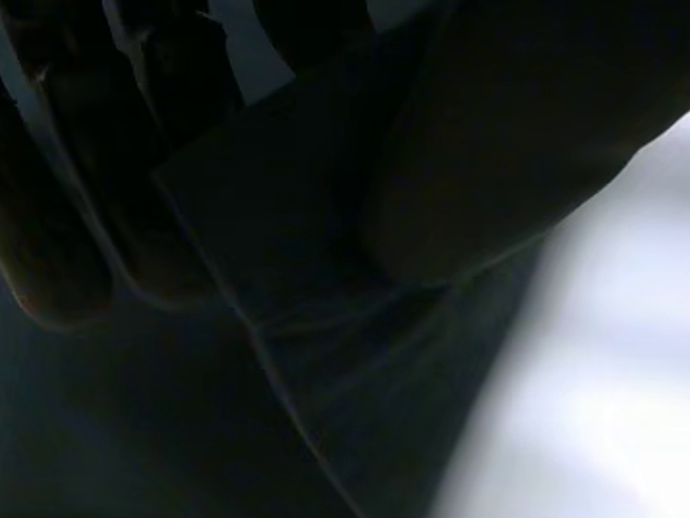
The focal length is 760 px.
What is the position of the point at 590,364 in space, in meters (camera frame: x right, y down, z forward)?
(0.088, 0.038, 0.281)

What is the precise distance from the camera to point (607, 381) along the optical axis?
278mm

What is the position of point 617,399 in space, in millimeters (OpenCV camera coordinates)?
(95, 50, 275)

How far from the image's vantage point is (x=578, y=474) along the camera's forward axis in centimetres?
26.4

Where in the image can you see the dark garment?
(285, 327)

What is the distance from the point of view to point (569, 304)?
0.291 m

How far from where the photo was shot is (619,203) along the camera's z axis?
0.304m

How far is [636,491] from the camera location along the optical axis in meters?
0.260

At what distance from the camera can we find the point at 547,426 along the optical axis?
272mm

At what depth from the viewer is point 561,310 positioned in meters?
0.290

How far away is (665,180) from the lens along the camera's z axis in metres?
0.303
